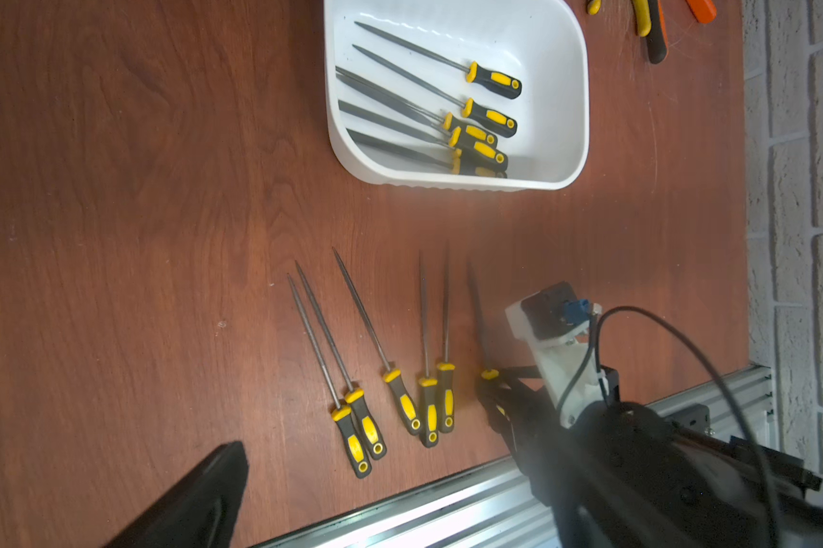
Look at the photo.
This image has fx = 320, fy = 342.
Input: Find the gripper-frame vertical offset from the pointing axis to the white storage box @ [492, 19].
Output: up: 0.148 metres
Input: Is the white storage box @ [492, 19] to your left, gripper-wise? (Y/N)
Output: N
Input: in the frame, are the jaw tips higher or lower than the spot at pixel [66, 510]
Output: higher
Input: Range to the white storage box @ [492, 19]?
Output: 0.313 metres
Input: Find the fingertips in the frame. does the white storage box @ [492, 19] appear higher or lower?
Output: higher
